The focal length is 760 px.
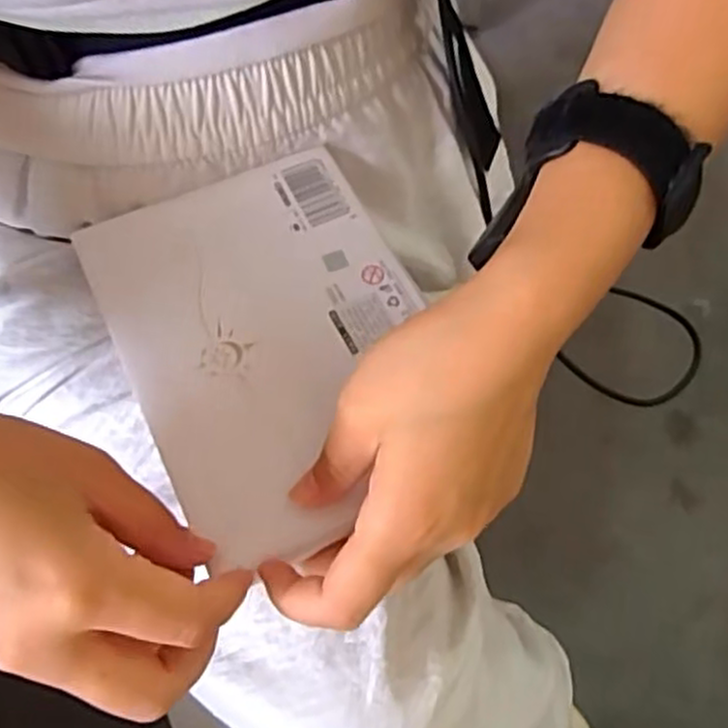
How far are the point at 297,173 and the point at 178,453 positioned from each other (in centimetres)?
14.8

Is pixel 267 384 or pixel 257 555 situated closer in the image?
pixel 257 555

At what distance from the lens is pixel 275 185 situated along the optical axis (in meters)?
0.358

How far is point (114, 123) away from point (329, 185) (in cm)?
9.9

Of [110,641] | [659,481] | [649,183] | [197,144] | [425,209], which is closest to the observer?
[110,641]

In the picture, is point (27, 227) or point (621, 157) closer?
point (621, 157)

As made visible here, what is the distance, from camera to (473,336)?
0.238 meters

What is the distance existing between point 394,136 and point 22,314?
20.0cm

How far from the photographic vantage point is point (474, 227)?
16.19 inches

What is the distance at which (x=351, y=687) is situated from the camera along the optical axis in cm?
28.5

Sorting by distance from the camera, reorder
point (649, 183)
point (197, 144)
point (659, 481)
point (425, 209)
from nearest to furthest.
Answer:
1. point (649, 183)
2. point (197, 144)
3. point (425, 209)
4. point (659, 481)

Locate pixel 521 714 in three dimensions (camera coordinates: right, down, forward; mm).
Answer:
(78, 173, 376)

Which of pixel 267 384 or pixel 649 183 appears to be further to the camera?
pixel 267 384

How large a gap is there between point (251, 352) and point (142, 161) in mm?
105

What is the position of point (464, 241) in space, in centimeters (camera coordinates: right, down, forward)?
(5.4, -6.6, 40.8)

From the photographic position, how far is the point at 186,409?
0.302 meters

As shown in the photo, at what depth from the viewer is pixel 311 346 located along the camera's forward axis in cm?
31.9

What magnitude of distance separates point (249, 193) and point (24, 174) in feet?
0.333

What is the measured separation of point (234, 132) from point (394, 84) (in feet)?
0.297

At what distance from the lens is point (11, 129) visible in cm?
34.1

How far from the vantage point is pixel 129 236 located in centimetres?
34.2

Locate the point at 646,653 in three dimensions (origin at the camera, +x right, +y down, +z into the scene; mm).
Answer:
(337, 346, 909)

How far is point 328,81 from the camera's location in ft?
1.167
